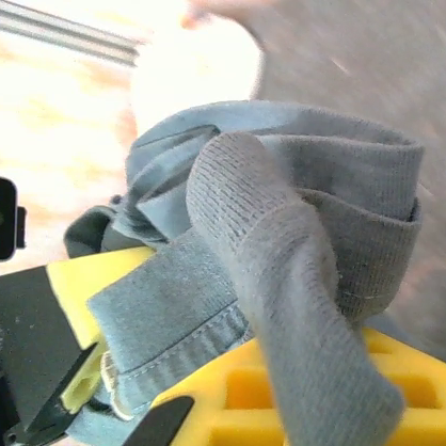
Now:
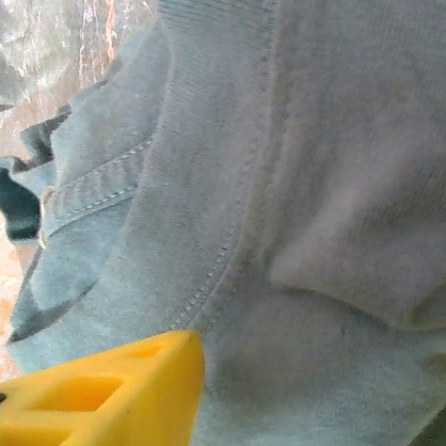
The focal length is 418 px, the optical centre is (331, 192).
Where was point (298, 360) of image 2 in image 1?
out of view
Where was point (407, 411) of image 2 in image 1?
out of view
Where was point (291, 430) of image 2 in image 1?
out of view
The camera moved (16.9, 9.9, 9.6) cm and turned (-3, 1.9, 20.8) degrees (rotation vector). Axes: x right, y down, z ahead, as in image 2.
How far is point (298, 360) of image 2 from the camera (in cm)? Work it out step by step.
In image 1: out of view, so can't triangulate
Estimated depth ≈ 8.7 cm
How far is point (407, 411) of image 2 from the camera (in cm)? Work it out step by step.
In image 1: out of view, so can't triangulate
Estimated depth ≈ 8.5 cm
